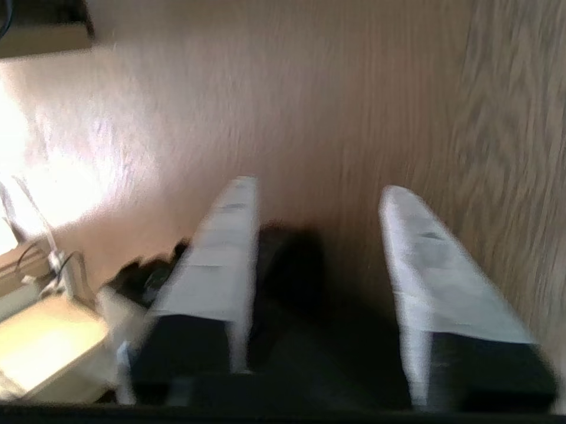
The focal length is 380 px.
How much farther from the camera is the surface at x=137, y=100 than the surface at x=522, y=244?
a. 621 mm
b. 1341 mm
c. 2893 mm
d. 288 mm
d. 288 mm
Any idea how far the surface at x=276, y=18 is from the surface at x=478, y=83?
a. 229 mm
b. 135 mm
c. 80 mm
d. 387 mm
a. 229 mm
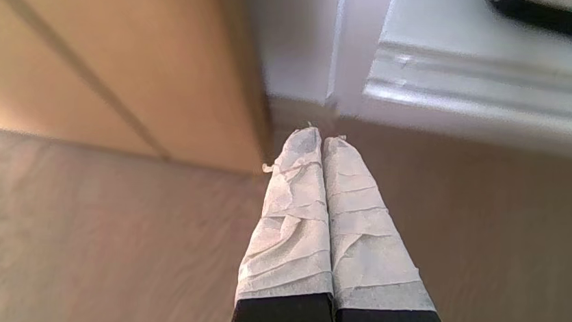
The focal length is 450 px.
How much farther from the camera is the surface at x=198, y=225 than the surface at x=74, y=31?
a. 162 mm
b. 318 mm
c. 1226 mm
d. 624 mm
b. 318 mm
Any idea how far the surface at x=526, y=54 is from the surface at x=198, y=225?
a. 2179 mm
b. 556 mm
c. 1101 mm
b. 556 mm
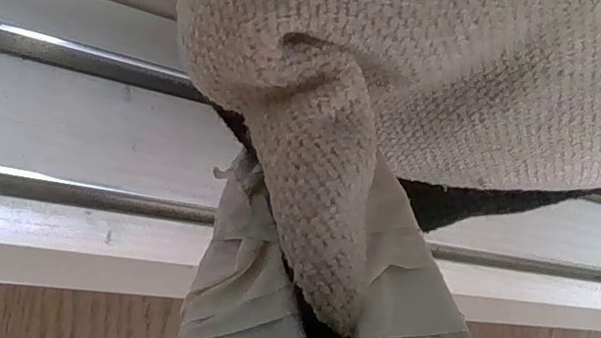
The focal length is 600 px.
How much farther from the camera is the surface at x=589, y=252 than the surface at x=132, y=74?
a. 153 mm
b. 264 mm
a. 153 mm
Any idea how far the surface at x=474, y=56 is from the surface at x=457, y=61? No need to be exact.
3 mm
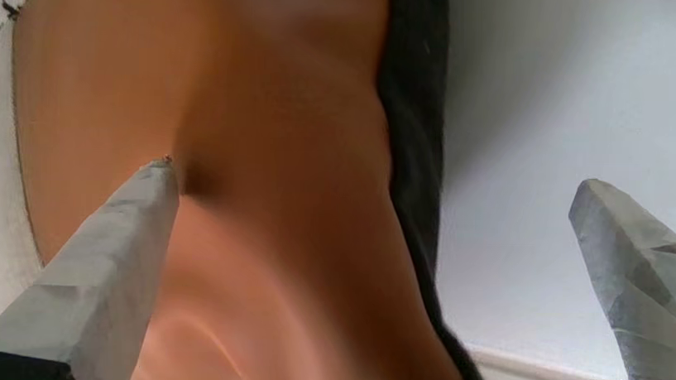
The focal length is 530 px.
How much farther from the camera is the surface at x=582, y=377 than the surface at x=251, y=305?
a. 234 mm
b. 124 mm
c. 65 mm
c. 65 mm
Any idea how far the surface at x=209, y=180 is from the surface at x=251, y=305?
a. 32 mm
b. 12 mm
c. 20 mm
a. 32 mm
